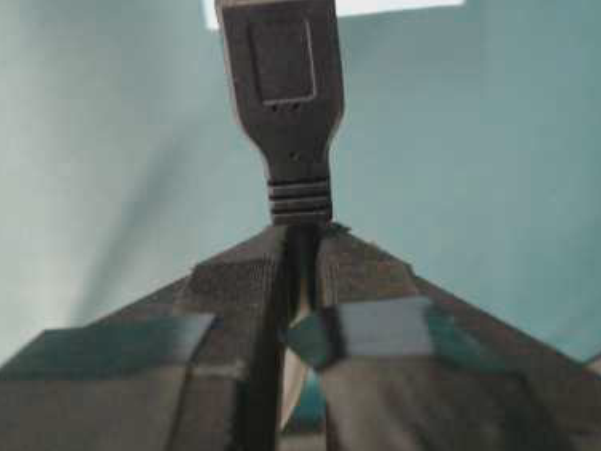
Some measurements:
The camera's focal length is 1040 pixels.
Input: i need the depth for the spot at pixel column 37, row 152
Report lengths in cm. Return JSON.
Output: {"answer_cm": 28.4}
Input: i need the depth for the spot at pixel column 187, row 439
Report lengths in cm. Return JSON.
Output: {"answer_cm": 8.2}
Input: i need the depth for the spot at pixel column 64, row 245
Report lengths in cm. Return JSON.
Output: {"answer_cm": 30.0}
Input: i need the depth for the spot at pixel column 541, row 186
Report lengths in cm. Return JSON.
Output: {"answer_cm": 29.5}
